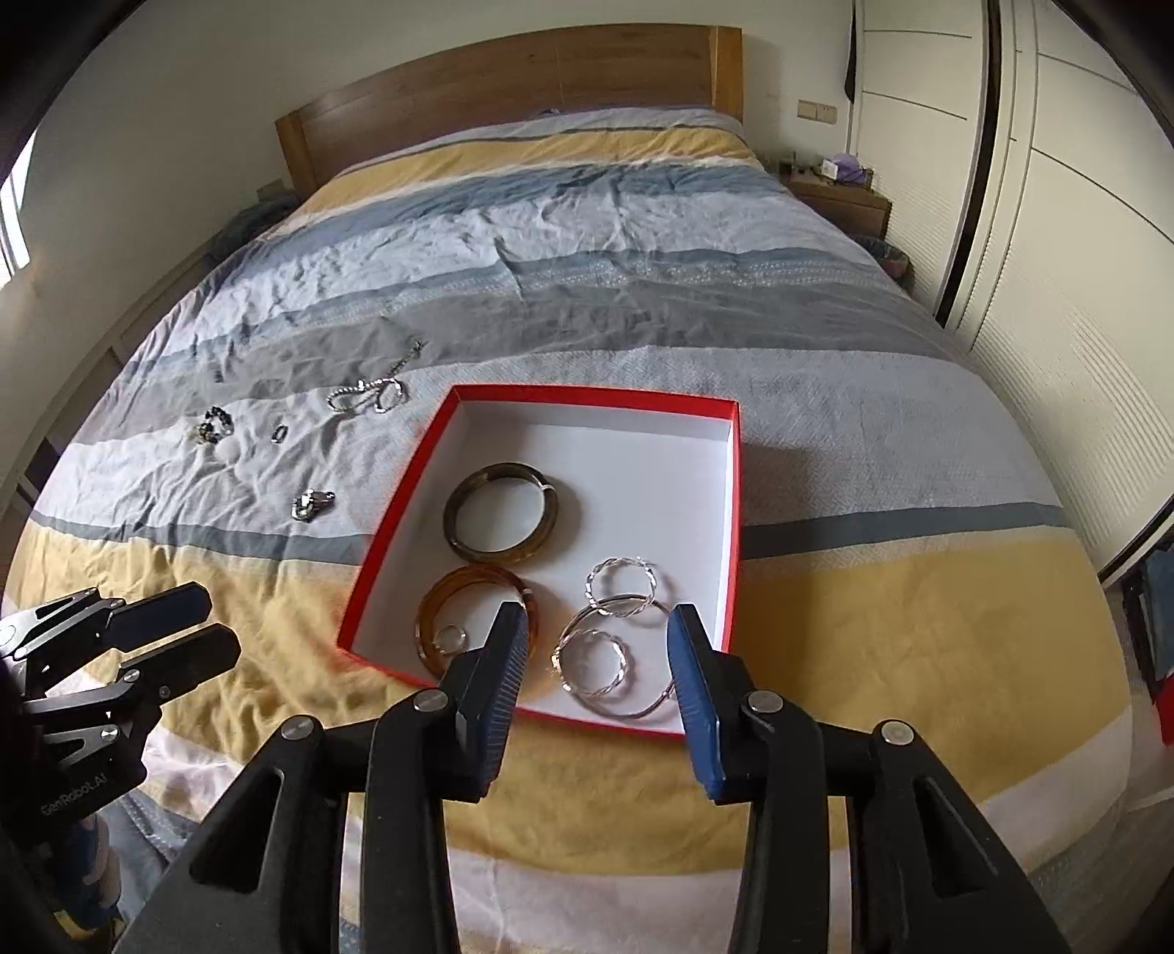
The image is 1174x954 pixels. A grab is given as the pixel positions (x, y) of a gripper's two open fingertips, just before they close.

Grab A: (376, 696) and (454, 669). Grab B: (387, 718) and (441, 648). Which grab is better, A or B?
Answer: B

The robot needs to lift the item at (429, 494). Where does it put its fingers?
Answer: [[713, 483], [750, 478]]

